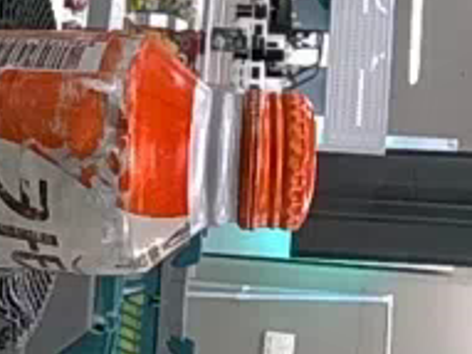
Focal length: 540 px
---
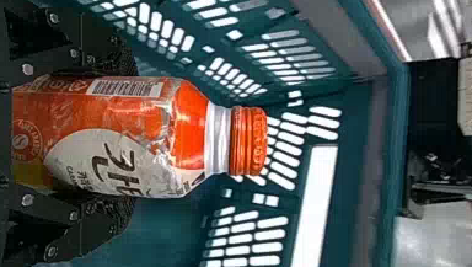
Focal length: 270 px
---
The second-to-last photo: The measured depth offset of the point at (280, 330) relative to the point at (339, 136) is 0.61 m.
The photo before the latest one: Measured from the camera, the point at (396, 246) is 1.58 m away.
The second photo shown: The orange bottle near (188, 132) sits 0.13 m from the camera.
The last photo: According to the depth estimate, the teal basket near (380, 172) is 0.23 m from the camera.
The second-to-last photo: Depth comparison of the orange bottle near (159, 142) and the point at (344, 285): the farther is the point at (344, 285).
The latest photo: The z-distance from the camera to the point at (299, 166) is 0.31 m.
